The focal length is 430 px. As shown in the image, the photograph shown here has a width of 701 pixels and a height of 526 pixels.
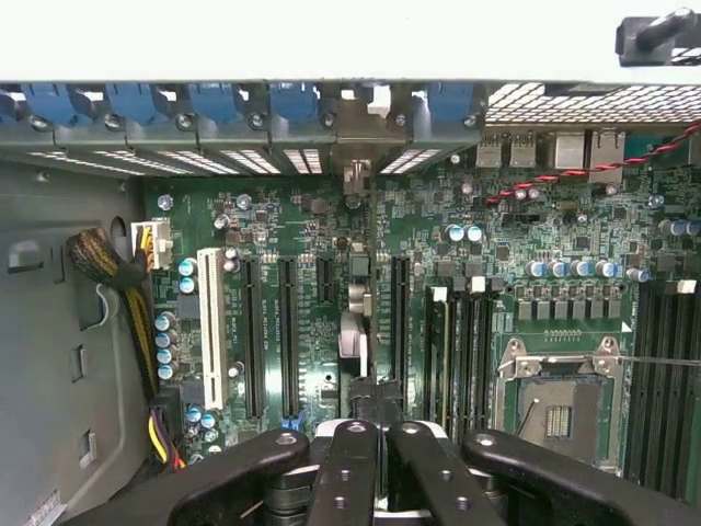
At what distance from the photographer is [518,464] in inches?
3.64

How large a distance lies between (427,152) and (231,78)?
82 millimetres

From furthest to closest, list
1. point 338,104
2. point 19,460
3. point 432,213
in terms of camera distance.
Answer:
point 432,213, point 19,460, point 338,104

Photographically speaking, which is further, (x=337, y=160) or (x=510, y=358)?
(x=510, y=358)

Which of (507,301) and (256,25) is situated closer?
(256,25)

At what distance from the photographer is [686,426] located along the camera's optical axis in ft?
0.841

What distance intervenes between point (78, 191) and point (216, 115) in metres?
0.102

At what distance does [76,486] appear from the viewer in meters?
0.177

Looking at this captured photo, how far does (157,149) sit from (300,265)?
11.6cm

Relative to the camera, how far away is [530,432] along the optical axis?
25.2cm

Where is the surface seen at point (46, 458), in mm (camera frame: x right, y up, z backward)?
(-113, -71, -159)

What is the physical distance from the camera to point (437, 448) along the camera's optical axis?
10.0 centimetres

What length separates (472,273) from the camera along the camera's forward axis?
236mm

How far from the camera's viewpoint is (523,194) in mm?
225

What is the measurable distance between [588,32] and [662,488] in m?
0.291

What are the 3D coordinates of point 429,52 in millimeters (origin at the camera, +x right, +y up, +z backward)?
(16, 42, -83)

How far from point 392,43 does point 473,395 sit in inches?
8.36

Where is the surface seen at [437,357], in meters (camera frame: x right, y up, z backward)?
(0.047, -0.047, -0.229)

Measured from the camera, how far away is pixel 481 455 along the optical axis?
9.6 centimetres

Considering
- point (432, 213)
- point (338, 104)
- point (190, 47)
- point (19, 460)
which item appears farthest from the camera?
point (432, 213)

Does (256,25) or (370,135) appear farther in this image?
(370,135)

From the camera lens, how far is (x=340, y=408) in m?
0.245
